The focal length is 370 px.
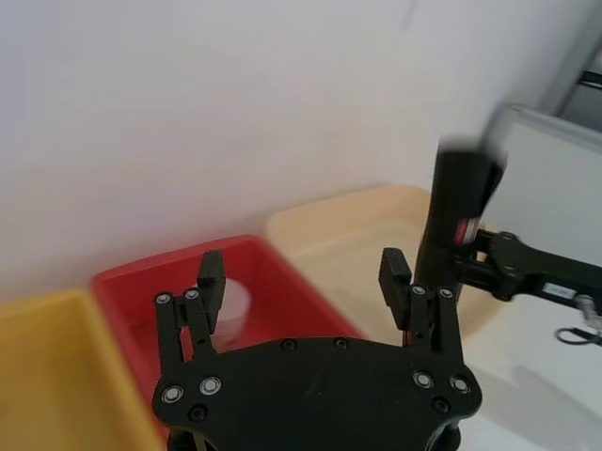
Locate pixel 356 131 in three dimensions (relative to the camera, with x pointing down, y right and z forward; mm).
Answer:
(-141, 79, 528)

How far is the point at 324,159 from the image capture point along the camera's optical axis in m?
0.520

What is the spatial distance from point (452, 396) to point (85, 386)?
319 mm

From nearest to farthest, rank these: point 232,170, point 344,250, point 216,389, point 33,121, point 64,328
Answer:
point 216,389, point 33,121, point 64,328, point 232,170, point 344,250

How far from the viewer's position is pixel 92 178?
1.077 feet

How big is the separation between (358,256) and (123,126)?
370 mm

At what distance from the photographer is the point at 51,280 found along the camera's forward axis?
1.169 feet

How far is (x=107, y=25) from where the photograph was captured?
273 millimetres

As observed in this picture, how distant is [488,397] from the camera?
0.396 metres

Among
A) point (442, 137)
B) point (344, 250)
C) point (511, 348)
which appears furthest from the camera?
point (442, 137)

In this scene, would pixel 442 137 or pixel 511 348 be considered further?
pixel 442 137

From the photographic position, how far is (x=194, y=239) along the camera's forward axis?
44.6 cm

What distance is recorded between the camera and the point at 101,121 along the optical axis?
30.7 cm

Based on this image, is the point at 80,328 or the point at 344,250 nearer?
the point at 80,328

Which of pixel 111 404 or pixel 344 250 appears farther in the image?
pixel 344 250

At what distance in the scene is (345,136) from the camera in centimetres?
52.1

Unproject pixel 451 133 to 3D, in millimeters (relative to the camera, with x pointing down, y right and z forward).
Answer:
(-189, 295, 726)

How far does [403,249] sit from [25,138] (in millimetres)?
514

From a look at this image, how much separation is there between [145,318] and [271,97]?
0.268 m

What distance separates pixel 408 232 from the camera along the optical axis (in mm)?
660

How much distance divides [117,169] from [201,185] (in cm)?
9.3

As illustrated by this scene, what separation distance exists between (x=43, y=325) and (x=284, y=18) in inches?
13.76

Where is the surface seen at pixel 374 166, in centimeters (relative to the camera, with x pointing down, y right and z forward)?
(-10.4, 12.1, 61.1)
